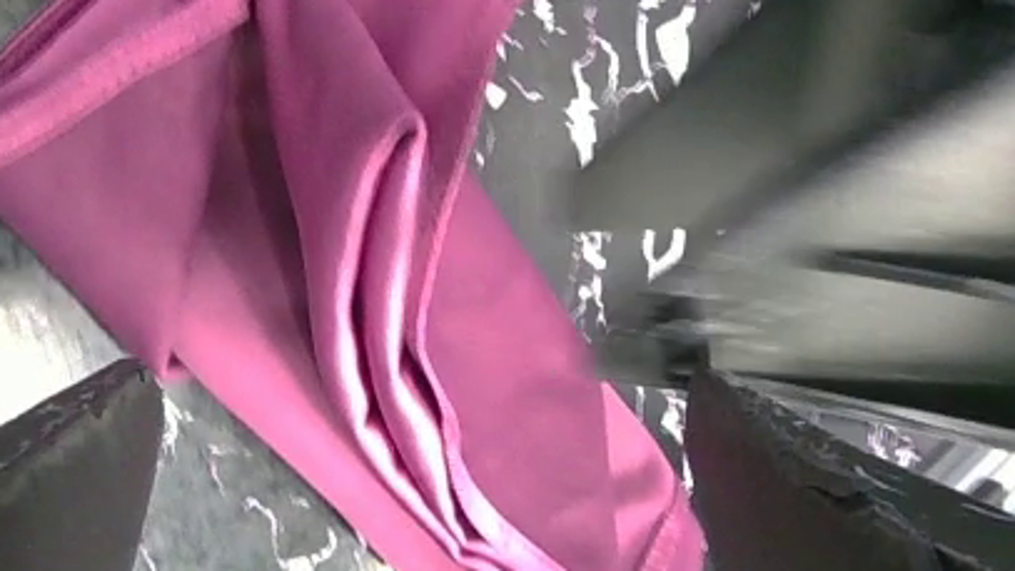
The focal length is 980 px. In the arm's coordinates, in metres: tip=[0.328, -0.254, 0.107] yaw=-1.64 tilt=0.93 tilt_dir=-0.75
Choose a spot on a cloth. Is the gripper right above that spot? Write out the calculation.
Cloth: pixel (223, 135)
Spot straight below the gripper: (201, 294)
Gap right in the picture ≈ 0.004 m
Gap up in the picture ≈ 0.034 m
Picture right, in the arm's axes = (cos(yaw), sin(yaw)) = (cos(-1.64), sin(-1.64)) = (-0.069, -0.998)
Picture up, in the arm's axes = (-sin(yaw), cos(yaw)) = (0.998, -0.069)
Move = gap right * picture right + gap up * picture up = 0.004 * (-0.069, -0.998) + 0.034 * (0.998, -0.069) = (0.034, -0.006) m
New position = tip + move = (0.328, -0.254) + (0.034, -0.006) = (0.362, -0.260) m
Length of the move = sqrt(0.034^2 + (-0.006)^2) = 0.035 m
Lined up (within 0.02 m)? 0.035 >= 0.02, so no
